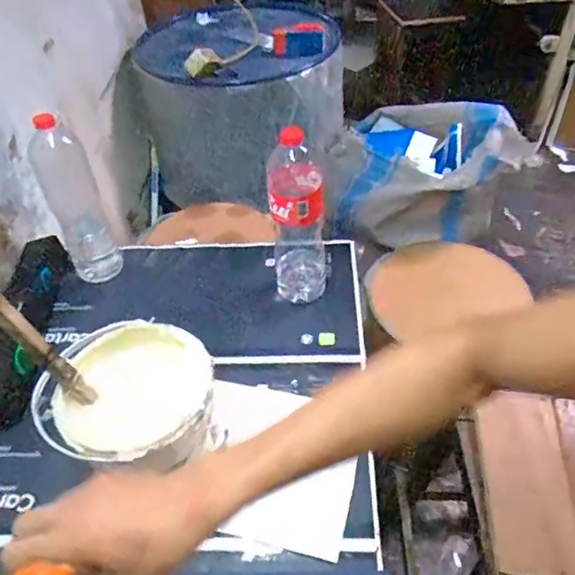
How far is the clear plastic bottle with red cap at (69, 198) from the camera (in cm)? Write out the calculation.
Endpoints: (38, 112), (108, 280)
True size ≈ 32.4 cm
Apparent size = √((108 - 38)² + (280 - 112)²) = 182 px
Focal length ≈ 540 px
Depth = focal length × true size / apparent size = 540 × 32.4 / 182 = 96.1 cm
